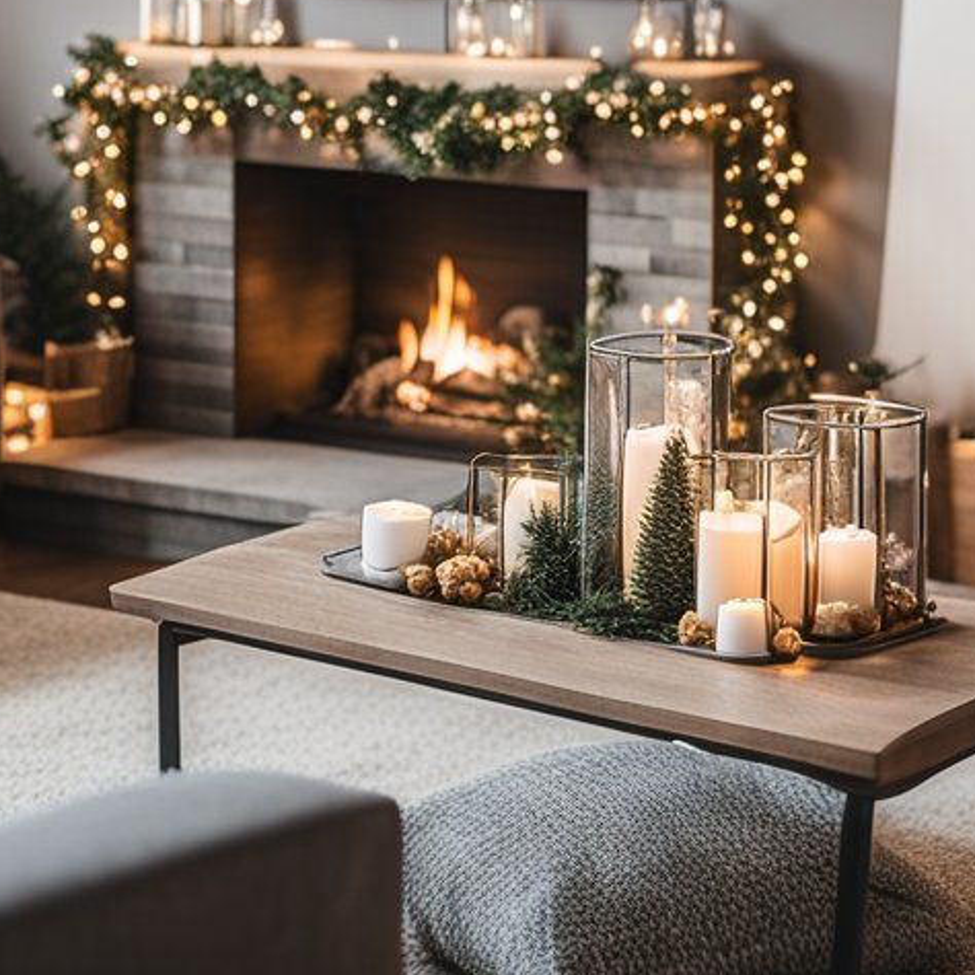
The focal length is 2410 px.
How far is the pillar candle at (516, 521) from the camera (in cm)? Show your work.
Edges: (560, 482), (501, 571)
Real size ≈ 13.9 cm
Size in pixels = sqrt((560 - 501)^2 + (571 - 482)^2) = 107 px
Distance = focal length * real size / size in pixels = 2410 * 13.9 / 107 = 313.1 cm
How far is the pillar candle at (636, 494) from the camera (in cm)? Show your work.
Edges: (672, 426), (625, 583)
Real size ≈ 20.4 cm
Size in pixels = sqrt((672 - 625)^2 + (583 - 426)^2) = 164 px
Distance = focal length * real size / size in pixels = 2410 * 20.4 / 164 = 299.8 cm
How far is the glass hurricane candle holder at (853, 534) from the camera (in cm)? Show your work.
Edges: (842, 396), (846, 640)
Real size ≈ 29.6 cm
Size in pixels = sqrt((846 - 842)^2 + (640 - 396)^2) = 244 px
Distance = focal length * real size / size in pixels = 2410 * 29.6 / 244 = 292.4 cm
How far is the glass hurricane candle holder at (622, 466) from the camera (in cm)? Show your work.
Edges: (635, 331), (627, 590)
Real size ≈ 32.1 cm
Size in pixels = sqrt((635 - 627)^2 + (590 - 331)^2) = 259 px
Distance = focal length * real size / size in pixels = 2410 * 32.1 / 259 = 298.7 cm
